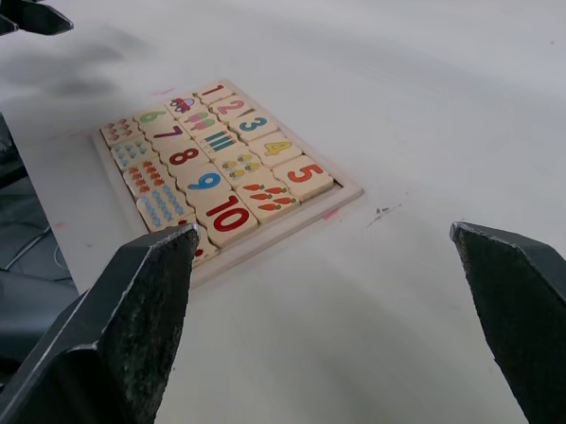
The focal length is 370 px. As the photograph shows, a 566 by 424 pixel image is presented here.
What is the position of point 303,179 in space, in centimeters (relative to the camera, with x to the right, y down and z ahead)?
(1.2, -2.1, 23.5)

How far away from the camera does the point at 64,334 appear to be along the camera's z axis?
0.185 feet

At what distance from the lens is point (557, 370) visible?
0.206 ft

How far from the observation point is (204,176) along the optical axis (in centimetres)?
24.7

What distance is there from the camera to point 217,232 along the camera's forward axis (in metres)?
0.21

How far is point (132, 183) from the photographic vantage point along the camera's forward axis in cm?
25.4

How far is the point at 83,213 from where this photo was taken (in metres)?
0.24

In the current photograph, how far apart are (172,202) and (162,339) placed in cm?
16.8

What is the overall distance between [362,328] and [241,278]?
0.215 ft

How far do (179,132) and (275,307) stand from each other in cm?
17.6

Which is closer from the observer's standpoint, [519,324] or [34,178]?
[519,324]

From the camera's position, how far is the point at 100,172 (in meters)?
0.27

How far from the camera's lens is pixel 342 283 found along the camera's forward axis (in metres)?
0.18

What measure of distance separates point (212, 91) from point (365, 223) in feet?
0.67

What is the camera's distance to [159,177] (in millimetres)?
254

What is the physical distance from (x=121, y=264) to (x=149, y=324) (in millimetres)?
12

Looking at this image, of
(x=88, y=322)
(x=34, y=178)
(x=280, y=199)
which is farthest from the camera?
(x=34, y=178)

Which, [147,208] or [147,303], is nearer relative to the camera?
[147,303]

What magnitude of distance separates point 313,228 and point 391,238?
43 millimetres

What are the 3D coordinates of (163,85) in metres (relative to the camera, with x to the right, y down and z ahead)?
(-0.119, -0.124, 0.362)

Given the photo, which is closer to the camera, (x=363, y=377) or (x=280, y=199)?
(x=363, y=377)

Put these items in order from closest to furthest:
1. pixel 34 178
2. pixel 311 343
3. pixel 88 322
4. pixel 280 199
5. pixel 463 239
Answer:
pixel 88 322 → pixel 463 239 → pixel 311 343 → pixel 280 199 → pixel 34 178

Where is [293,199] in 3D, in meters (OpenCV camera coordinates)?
(0.006, -0.008, 0.223)
